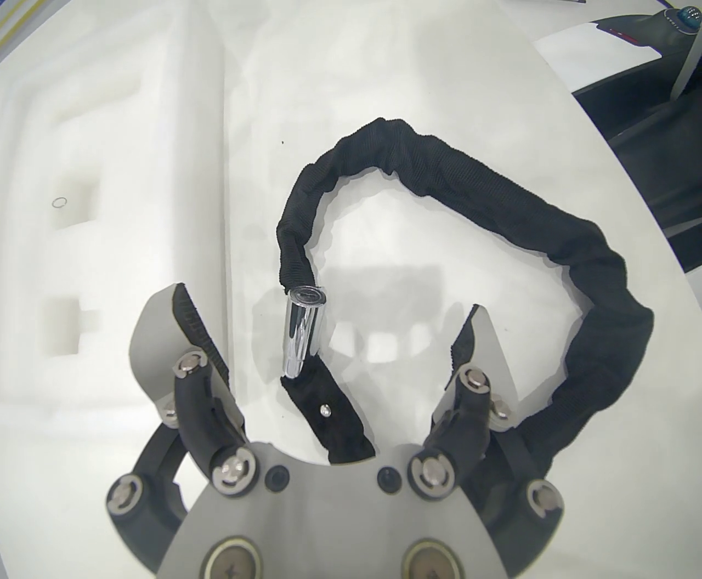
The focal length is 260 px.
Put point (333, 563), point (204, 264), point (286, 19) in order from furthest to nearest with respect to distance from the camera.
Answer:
point (286, 19) → point (204, 264) → point (333, 563)

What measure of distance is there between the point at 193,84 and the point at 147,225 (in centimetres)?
10.0

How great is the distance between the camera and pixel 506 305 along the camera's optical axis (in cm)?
14.5

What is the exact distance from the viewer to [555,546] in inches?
4.97

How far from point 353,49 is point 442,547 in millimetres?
268

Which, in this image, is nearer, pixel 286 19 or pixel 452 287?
pixel 452 287

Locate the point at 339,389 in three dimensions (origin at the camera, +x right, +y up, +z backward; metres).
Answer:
(0.002, -0.052, -0.143)

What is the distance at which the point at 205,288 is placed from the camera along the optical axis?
157 millimetres

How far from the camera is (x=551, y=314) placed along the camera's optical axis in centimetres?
14.1

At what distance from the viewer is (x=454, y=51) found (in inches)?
6.70

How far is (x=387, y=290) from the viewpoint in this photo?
15.9cm

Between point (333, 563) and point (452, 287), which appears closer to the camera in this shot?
point (333, 563)

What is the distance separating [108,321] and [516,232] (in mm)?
239

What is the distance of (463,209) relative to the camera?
14.8cm

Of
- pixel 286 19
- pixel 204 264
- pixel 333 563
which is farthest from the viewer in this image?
pixel 286 19

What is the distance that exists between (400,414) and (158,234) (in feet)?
0.56

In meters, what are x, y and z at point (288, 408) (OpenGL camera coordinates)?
(-0.029, -0.071, -0.161)

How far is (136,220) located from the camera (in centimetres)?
15.6

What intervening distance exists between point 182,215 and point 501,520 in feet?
0.61

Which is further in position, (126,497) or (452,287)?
(452,287)

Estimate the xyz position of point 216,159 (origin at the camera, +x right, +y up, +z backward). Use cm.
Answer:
(-8.5, 9.6, -18.3)

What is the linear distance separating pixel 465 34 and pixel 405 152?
121mm

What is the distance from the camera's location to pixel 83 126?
183 millimetres
